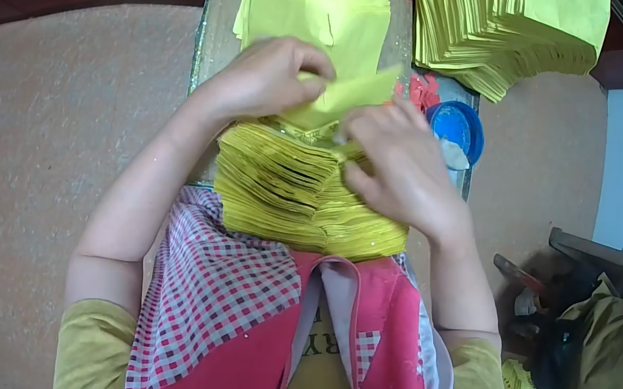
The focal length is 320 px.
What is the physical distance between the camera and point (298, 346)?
0.229 meters

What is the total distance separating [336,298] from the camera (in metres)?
0.260

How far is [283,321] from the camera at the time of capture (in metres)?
0.213

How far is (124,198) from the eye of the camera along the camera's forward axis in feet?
0.817

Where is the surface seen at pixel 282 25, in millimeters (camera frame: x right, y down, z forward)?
(-31, -200, 340)

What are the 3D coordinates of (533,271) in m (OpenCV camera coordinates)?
(1.005, 0.307, 1.168)

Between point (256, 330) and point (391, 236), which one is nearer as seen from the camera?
point (256, 330)

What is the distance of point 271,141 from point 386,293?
7.12 inches

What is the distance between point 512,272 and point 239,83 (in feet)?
3.981

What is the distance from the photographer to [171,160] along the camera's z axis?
10.07 inches

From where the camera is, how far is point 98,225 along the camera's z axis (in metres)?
0.248

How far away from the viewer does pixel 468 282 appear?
0.295 m

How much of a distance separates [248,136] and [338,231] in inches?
5.36

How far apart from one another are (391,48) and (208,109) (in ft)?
1.088

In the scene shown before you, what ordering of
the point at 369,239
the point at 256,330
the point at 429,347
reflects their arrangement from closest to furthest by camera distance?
the point at 256,330 → the point at 429,347 → the point at 369,239

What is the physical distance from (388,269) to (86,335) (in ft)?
0.887

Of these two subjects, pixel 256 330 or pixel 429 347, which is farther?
pixel 429 347

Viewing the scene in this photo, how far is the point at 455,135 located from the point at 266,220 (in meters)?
0.374

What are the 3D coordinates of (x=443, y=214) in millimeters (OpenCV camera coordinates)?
(117, 16, 268)

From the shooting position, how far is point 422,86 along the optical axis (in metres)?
0.481

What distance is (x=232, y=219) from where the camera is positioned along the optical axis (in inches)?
12.67

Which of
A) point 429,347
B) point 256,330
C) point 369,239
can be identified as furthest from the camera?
point 369,239
